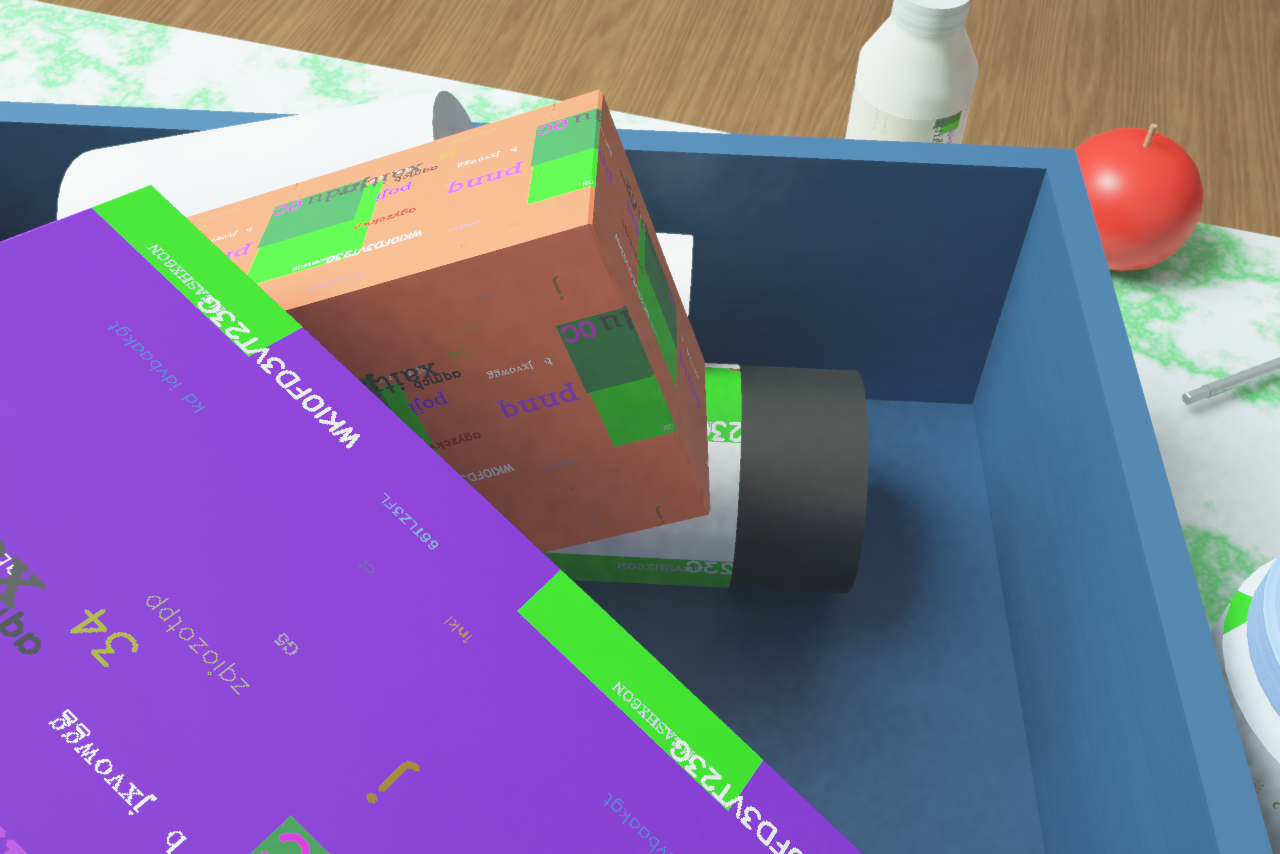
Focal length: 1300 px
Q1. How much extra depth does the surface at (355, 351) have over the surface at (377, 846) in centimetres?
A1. 9.6 centimetres.

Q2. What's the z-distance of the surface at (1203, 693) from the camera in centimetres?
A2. 30.4 centimetres.

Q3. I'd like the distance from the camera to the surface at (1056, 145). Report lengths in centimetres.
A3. 167.1 centimetres.

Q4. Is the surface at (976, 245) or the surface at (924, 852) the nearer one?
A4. The surface at (924, 852).

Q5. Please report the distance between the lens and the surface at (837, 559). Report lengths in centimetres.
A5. 41.6 centimetres.

